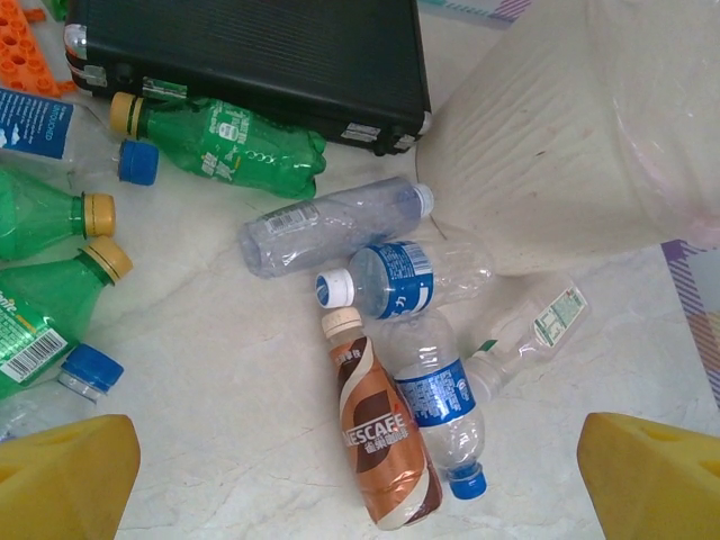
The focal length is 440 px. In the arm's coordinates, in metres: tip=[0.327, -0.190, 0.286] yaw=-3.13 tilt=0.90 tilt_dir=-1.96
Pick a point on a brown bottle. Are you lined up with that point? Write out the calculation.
Brown bottle: at (396, 477)
Going straight down, the gripper lands at: (192, 434)
Gap right in the image ≈ 0.135 m
Gap up in the image ≈ -0.029 m
Image right, in the arm's axes = (cos(yaw), sin(yaw)) = (cos(-3.13), sin(-3.13)) = (-1.000, -0.012)
Image up, in the arm's axes = (-sin(yaw), cos(yaw)) = (0.012, -1.000)
Move = gap right × image right + gap up × image up = 0.135 × (-1.000, -0.012) + (-0.029) × (0.012, -1.000) = (-0.135, 0.027) m
Target = tip + move = (0.327, -0.190) + (-0.135, 0.027) = (0.192, -0.163) m
Distance to move = √((-0.135)² + 0.027²) = 0.138 m
Lined up (within 0.02 m)? 0.138 ≥ 0.02, so no
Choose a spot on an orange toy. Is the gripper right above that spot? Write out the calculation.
Orange toy: at (26, 72)
Going straight down, the gripper lands at: (192, 434)
Gap right in the image ≈ -0.147 m
Gap up in the image ≈ 0.247 m
Image right, in the arm's axes = (cos(yaw), sin(yaw)) = (cos(-3.13), sin(-3.13)) = (-1.000, -0.012)
Image up, in the arm's axes = (-sin(yaw), cos(yaw)) = (0.012, -1.000)
Move = gap right × image right + gap up × image up = -0.147 × (-1.000, -0.012) + 0.247 × (0.012, -1.000) = (0.150, -0.245) m
Target = tip + move = (0.327, -0.190) + (0.150, -0.245) = (0.477, -0.435) m
Distance to move = √(0.150² + (-0.245)²) = 0.287 m
Lined up (within 0.02 m)? 0.287 ≥ 0.02, so no
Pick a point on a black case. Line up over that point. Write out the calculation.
Black case: at (333, 68)
Going straight down, the gripper lands at: (192, 434)
Gap right in the image ≈ 0.071 m
Gap up in the image ≈ 0.296 m
Image right, in the arm's axes = (cos(yaw), sin(yaw)) = (cos(-3.13), sin(-3.13)) = (-1.000, -0.012)
Image up, in the arm's axes = (-sin(yaw), cos(yaw)) = (0.012, -1.000)
Move = gap right × image right + gap up × image up = 0.071 × (-1.000, -0.012) + 0.296 × (0.012, -1.000) = (-0.067, -0.297) m
Target = tip + move = (0.327, -0.190) + (-0.067, -0.297) = (0.260, -0.487) m
Distance to move = √((-0.067)² + (-0.297)²) = 0.304 m
Lined up already (within 0.02 m)? 0.304 ≥ 0.02, so no
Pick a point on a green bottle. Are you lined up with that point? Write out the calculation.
Green bottle: at (216, 140)
Going straight down, the gripper lands at: (192, 434)
Gap right in the image ≈ -0.015 m, ignoring height (the point only appears right of the landing spot because of the viewpoint)
Gap up in the image ≈ 0.204 m
Image right, in the arm's axes = (cos(yaw), sin(yaw)) = (cos(-3.13), sin(-3.13)) = (-1.000, -0.012)
Image up, in the arm's axes = (-sin(yaw), cos(yaw)) = (0.012, -1.000)
Move = gap right × image right + gap up × image up = -0.015 × (-1.000, -0.012) + 0.204 × (0.012, -1.000) = (0.017, -0.204) m
Target = tip + move = (0.327, -0.190) + (0.017, -0.204) = (0.344, -0.394) m
Distance to move = √(0.017² + (-0.204)²) = 0.205 m
Lined up (within 0.02 m)? 0.205 ≥ 0.02, so no
